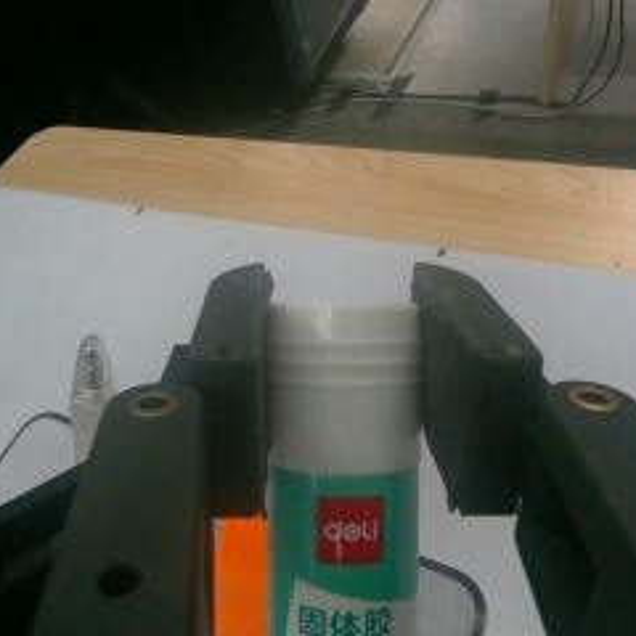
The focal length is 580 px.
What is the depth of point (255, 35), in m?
1.394
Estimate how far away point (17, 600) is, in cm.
6.2
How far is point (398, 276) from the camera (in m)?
0.298
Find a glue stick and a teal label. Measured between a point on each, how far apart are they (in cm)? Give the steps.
Glue stick: at (343, 348), depth ≈ 8.9 cm
Teal label: at (343, 518), depth ≈ 8.6 cm
Offset across the image ≈ 2.5 cm
Depth offset = 8.9 - 8.6 = 0.3 cm
Total distance = √(offset across the image² + depth offset²) = √(2.5² + 0.3²) = 2.5 cm
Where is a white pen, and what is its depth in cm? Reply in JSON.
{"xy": [94, 390], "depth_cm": 13.4}
